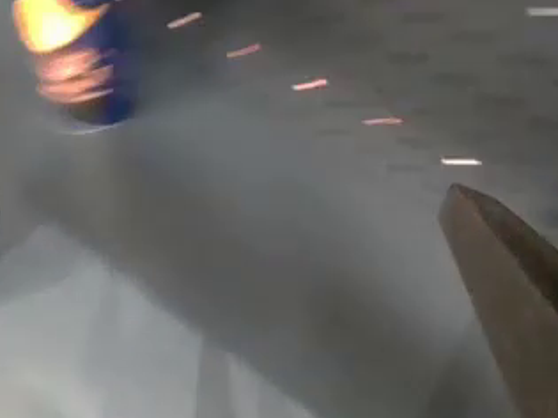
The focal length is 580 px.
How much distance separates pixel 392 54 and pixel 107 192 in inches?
7.81

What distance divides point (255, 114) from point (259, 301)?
0.148 m

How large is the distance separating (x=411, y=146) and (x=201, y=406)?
0.207 m

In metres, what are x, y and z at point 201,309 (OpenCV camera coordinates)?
(-0.046, 0.058, 0.332)

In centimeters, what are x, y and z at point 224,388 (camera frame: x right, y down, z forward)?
(-3.0, 9.6, 30.7)

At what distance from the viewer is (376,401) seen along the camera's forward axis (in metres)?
0.317

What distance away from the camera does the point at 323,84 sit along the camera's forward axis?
1.303 ft

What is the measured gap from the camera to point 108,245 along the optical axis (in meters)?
0.349

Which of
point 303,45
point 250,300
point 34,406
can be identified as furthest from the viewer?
point 303,45

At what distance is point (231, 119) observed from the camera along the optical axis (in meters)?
0.420

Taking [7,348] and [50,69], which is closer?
[7,348]

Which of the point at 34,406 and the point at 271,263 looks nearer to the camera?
the point at 34,406

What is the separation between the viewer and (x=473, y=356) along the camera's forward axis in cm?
34.2

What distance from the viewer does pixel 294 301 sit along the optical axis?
1.128ft

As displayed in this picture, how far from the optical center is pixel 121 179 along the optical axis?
38.0cm

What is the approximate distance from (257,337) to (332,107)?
0.164 m

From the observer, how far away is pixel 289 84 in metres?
0.402

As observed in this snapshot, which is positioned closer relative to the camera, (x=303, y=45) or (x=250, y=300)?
(x=250, y=300)

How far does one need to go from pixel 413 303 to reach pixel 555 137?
0.387 feet

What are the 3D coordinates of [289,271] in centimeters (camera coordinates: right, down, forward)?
(0.5, 3.8, 35.6)

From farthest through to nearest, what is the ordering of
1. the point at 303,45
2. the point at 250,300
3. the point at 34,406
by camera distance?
the point at 303,45
the point at 250,300
the point at 34,406

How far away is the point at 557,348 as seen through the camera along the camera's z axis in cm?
9.3

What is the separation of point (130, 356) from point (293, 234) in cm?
12.7
